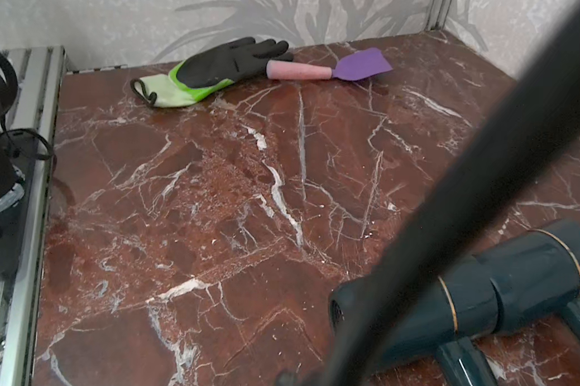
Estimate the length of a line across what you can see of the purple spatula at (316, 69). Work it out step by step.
Physical size ≈ 19.7 cm
Opposite edges: (267, 76), (387, 61)
Apparent size = √((387 − 267)² + (76 − 61)²) = 121 px
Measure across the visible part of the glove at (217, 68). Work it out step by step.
Physical size ≈ 23.9 cm
Opposite edges: (143, 99), (285, 42)
Apparent size = √((285 − 143)² + (99 − 42)²) = 153 px
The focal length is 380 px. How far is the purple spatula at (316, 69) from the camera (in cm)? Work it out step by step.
Depth = focal length × physical size ÷ apparent size = 380 × 19.7 ÷ 121 = 61.9 cm
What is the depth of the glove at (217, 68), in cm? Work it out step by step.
Depth = focal length × physical size ÷ apparent size = 380 × 23.9 ÷ 153 = 59.4 cm
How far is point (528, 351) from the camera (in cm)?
32.1
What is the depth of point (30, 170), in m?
0.409
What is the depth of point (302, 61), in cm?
63.7
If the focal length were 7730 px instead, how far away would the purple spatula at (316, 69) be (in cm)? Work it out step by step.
Depth = focal length × physical size ÷ apparent size = 7730 × 19.7 ÷ 121 = 1258.5 cm
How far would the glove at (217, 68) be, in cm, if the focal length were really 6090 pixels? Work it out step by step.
Depth = focal length × physical size ÷ apparent size = 6090 × 23.9 ÷ 153 = 951.3 cm
